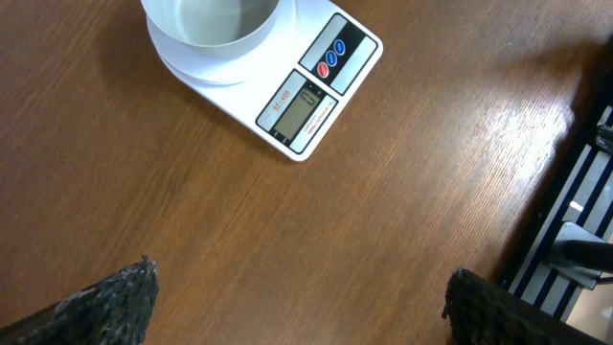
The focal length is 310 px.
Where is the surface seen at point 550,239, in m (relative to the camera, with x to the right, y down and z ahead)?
(0.238, 0.065, 0.301)

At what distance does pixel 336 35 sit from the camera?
31.3 centimetres

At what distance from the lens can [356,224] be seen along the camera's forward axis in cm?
31.4

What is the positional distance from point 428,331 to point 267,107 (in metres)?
0.270

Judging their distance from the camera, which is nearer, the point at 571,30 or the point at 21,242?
the point at 21,242

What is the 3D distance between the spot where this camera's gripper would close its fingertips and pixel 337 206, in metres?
0.223

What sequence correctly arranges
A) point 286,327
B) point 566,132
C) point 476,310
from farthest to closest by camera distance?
point 566,132 → point 286,327 → point 476,310

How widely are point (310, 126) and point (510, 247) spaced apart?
0.236 metres

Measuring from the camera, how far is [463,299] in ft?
0.298

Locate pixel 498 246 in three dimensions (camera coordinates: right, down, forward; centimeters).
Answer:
(19.4, 7.5, 31.3)

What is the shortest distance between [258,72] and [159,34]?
0.327 feet

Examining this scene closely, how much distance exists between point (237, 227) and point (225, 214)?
0.71 inches

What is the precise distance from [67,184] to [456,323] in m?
0.369

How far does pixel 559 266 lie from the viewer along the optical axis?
0.294 meters

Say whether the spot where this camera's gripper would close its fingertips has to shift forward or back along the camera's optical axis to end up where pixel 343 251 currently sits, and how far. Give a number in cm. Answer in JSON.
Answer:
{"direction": "forward", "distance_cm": 21.6}

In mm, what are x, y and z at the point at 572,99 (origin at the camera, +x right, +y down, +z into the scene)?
(283, -79, 328)

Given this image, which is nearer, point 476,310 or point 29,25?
point 476,310

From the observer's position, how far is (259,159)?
0.320m

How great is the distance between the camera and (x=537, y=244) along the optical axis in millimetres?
300

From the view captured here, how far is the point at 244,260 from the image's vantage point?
1.016ft

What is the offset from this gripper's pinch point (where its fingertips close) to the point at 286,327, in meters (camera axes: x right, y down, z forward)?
(-0.019, 0.117, 0.208)

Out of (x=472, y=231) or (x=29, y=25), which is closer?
(x=472, y=231)

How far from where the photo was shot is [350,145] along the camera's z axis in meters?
0.322

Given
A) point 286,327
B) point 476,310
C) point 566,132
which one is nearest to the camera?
point 476,310

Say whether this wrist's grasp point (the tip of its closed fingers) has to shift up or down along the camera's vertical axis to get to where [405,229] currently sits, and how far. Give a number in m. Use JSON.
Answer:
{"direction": "down", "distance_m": 0.023}

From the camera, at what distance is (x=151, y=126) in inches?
12.73

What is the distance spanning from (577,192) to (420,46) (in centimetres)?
21.5
